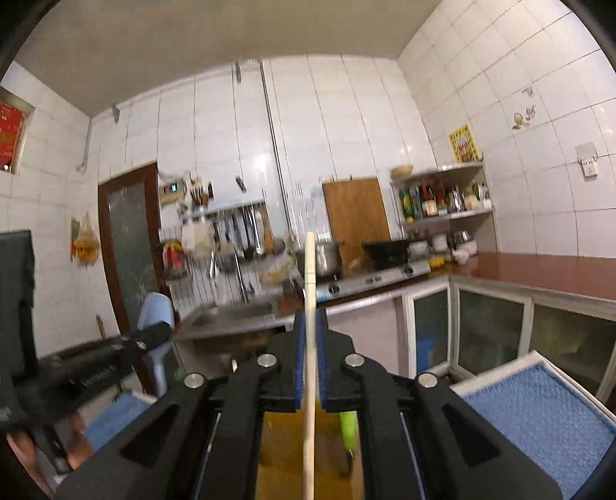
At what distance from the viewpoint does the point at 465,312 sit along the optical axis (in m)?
1.057

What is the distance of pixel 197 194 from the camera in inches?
56.91

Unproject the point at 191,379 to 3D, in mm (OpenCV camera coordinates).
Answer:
(-38, 42, 63)

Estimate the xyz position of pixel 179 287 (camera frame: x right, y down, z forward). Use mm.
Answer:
(-928, 246, 1517)

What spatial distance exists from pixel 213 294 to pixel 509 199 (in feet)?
6.938

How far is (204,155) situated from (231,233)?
634 millimetres

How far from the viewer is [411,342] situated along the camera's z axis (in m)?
1.130

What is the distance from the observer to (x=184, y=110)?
1472 mm

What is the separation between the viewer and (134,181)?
1.440 m

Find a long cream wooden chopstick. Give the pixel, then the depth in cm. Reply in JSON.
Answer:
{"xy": [310, 269], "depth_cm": 14.9}

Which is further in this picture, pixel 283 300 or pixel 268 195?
pixel 268 195

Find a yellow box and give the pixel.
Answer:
[281,435]

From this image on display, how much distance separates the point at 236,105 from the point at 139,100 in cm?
101.4

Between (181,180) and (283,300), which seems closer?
(283,300)

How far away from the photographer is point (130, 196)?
1.450 meters

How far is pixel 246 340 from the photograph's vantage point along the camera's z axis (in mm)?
1085

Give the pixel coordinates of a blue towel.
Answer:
(539, 415)

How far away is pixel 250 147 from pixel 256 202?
453 millimetres

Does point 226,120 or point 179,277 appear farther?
point 226,120

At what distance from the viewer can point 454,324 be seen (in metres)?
1.127
